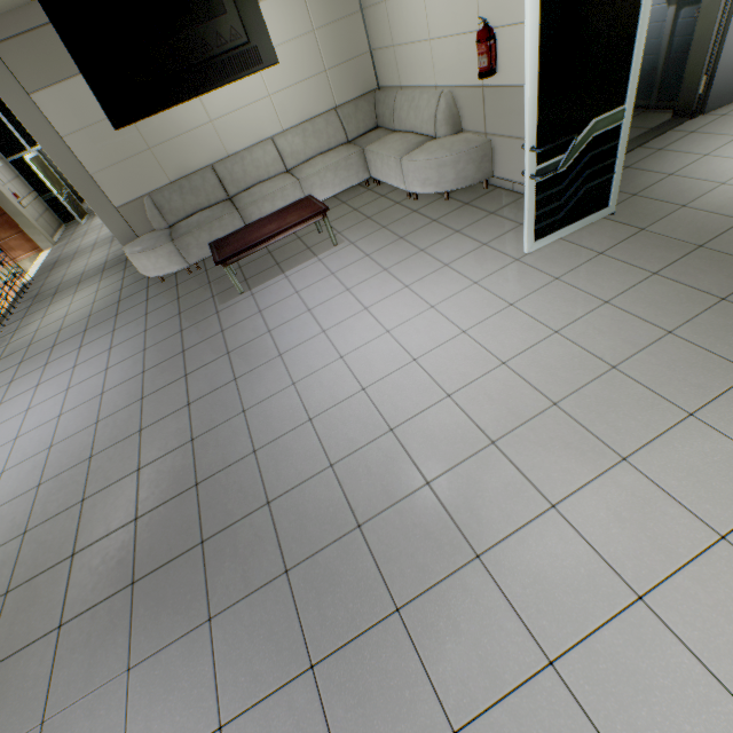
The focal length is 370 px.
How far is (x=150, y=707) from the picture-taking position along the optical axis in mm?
1914

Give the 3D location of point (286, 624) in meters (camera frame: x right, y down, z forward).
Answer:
(-0.43, 1.41, 1.99)

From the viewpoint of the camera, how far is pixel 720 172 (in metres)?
3.67

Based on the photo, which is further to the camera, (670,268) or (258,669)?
(670,268)

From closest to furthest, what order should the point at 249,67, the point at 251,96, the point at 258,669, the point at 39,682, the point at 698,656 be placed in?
1. the point at 698,656
2. the point at 258,669
3. the point at 39,682
4. the point at 249,67
5. the point at 251,96

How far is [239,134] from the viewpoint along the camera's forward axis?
5.86 meters

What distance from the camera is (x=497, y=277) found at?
354 cm

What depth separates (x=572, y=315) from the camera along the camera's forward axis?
2.93 m

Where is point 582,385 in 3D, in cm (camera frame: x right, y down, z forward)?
(146, 13, 247)

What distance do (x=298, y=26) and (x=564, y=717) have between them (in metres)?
7.77

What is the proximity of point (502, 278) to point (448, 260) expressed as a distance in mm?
713

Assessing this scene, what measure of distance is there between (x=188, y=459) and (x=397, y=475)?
182 centimetres

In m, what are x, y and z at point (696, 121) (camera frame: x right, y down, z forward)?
(4.07, -3.02, 4.52)

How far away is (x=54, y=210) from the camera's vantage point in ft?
37.8

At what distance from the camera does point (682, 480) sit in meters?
1.92

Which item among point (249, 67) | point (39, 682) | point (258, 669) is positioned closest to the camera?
point (258, 669)

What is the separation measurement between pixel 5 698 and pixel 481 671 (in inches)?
109

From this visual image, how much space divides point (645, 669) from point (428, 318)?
2614 mm

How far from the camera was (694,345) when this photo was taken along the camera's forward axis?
2.44 metres

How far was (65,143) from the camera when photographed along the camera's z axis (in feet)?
16.6

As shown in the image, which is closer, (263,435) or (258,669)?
(258,669)

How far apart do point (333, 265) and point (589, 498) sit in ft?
12.3

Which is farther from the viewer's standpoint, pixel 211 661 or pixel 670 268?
pixel 670 268
